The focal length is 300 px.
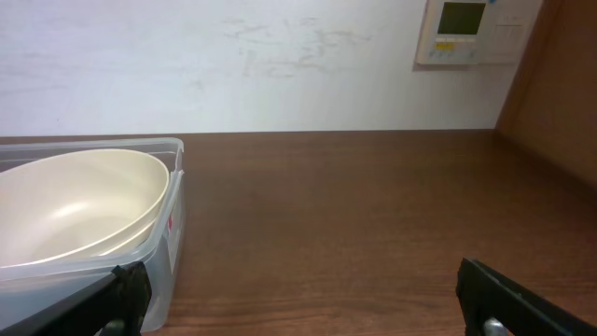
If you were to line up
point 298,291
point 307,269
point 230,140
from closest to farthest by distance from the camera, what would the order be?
point 298,291 < point 307,269 < point 230,140

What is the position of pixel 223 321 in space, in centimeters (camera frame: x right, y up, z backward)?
(-6.3, -13.4, -26.1)

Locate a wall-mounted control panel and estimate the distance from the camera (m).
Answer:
[463,30], 0.559 m

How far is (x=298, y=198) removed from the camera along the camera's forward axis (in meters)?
0.426

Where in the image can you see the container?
(168,244)

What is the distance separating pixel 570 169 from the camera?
0.526 metres

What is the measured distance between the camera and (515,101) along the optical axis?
638mm

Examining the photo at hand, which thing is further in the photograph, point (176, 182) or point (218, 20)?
point (218, 20)

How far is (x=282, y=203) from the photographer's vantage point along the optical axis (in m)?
0.412

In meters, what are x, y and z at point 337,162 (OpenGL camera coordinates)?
(0.071, 0.007, -0.521)

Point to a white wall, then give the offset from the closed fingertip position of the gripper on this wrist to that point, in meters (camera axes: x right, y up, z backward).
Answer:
(279, 64), offset (-0.030, 0.225, -0.470)

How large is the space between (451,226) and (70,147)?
1.494 feet

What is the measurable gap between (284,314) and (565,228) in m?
0.385

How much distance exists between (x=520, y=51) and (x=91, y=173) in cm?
75.7

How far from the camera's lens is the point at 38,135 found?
578 mm

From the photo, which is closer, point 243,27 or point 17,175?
point 17,175

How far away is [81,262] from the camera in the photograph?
18.8cm

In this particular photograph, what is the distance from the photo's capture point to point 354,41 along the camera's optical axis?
55.8 cm

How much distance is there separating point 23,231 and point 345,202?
14.03 inches

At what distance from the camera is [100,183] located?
12.92 inches
